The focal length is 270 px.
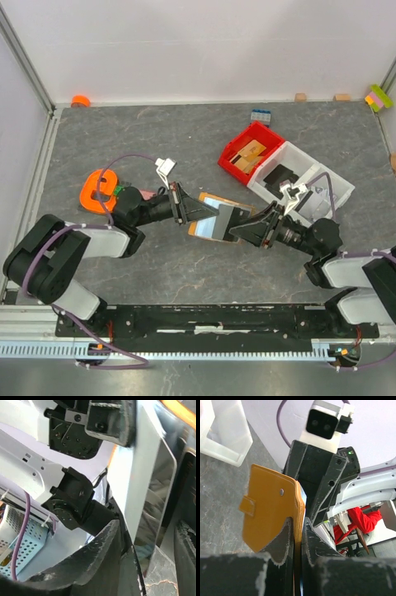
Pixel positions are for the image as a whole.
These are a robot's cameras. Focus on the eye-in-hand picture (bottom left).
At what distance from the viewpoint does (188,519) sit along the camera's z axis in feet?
0.436

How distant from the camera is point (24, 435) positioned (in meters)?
0.776

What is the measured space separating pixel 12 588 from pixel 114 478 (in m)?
0.166

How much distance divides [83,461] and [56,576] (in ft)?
2.522

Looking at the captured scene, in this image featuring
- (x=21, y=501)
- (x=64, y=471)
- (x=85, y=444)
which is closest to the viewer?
(x=85, y=444)

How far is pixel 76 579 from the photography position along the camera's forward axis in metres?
0.073

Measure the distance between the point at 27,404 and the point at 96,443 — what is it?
0.094m

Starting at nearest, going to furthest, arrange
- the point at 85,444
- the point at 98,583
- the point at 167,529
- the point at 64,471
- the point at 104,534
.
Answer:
the point at 98,583 → the point at 104,534 → the point at 167,529 → the point at 85,444 → the point at 64,471

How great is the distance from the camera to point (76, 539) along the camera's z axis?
27.53 inches

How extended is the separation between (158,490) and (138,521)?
0.085 feet

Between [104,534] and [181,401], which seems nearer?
[104,534]

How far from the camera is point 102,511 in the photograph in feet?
1.758

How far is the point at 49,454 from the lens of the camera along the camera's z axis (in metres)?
0.817

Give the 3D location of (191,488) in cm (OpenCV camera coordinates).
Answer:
(4.4, -0.4, 12.3)

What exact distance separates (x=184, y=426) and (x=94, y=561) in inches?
2.74

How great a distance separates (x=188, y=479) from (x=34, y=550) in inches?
31.70

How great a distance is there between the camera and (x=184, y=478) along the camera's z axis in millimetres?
124

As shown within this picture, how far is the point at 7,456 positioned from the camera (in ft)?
1.515

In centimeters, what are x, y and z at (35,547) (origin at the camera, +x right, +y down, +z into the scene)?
(-18.0, 14.8, 87.1)

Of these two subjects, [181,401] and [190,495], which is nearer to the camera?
[190,495]

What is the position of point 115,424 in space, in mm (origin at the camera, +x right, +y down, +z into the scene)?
(13, -54, 201)

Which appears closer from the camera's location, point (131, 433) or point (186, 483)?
point (186, 483)

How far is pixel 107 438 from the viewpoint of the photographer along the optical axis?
0.645ft
